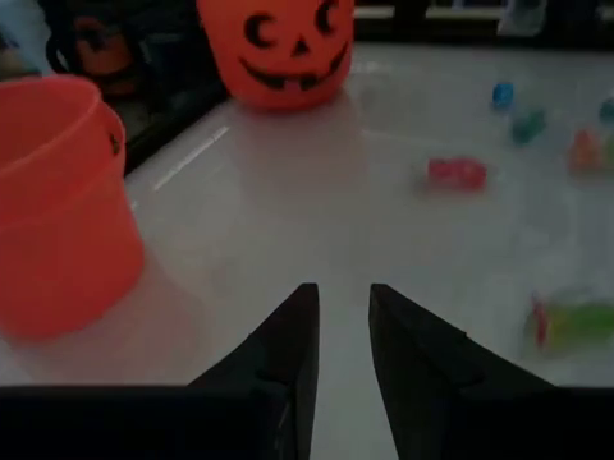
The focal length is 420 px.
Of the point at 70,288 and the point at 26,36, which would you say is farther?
the point at 26,36

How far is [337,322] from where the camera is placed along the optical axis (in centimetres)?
24.2

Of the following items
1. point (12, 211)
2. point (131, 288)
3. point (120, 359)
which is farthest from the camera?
point (131, 288)

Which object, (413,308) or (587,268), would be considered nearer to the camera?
(413,308)

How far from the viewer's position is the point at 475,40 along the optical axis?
53.6 cm

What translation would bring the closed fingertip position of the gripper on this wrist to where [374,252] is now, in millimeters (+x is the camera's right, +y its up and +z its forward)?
(34, 5, 172)

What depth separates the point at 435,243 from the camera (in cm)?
28.1

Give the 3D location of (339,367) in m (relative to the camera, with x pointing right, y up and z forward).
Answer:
(0.017, -0.073, 0.220)

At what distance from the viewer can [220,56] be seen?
1.403 feet

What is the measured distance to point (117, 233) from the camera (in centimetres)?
26.0

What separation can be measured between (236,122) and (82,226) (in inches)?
10.23

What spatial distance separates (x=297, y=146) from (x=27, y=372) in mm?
276

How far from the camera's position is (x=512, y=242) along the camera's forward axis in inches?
10.73

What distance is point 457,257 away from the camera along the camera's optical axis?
0.882 ft

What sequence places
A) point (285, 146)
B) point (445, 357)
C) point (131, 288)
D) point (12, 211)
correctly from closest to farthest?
point (445, 357), point (12, 211), point (131, 288), point (285, 146)

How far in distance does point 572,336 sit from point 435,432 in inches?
7.49

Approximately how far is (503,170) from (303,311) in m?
0.30

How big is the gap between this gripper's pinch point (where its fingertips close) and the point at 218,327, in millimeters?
160

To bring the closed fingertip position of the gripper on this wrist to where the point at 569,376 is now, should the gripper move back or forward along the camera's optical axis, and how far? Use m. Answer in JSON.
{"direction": "forward", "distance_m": 0.091}

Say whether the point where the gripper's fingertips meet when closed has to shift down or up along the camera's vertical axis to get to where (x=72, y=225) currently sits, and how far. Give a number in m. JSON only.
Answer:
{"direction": "up", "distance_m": 0.022}

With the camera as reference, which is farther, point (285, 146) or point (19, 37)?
point (19, 37)

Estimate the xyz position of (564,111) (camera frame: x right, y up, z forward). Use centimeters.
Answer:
(24.4, 11.2, 38.7)

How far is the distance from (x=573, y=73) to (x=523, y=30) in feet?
0.34

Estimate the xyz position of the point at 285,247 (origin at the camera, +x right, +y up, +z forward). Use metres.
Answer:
(-0.015, -0.012, 0.296)

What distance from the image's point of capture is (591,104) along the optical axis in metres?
0.39

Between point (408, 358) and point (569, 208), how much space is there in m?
0.27

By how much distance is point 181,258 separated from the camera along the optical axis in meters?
0.30
